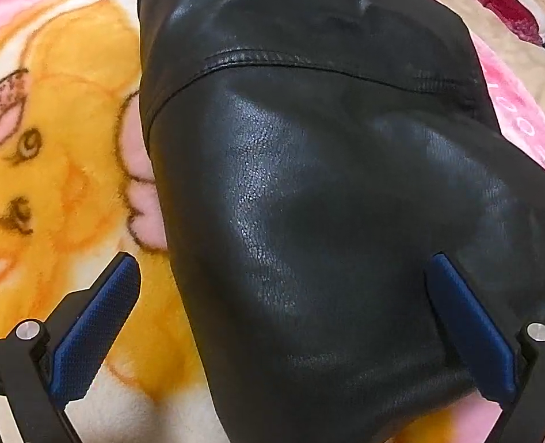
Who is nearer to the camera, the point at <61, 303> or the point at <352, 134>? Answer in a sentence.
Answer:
I'd say the point at <61, 303>.
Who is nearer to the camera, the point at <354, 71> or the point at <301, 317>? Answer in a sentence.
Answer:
I'd say the point at <301, 317>.
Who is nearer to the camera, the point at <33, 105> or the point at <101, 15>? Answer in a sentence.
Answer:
I'd say the point at <33, 105>.
